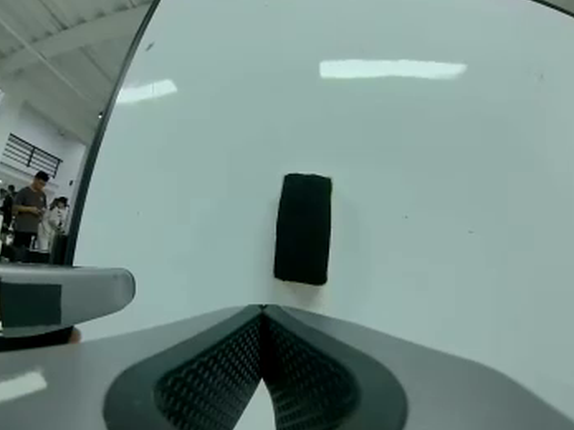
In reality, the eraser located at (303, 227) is 51mm wide.
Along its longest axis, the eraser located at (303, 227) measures 106mm.
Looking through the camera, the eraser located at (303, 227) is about 239mm away.
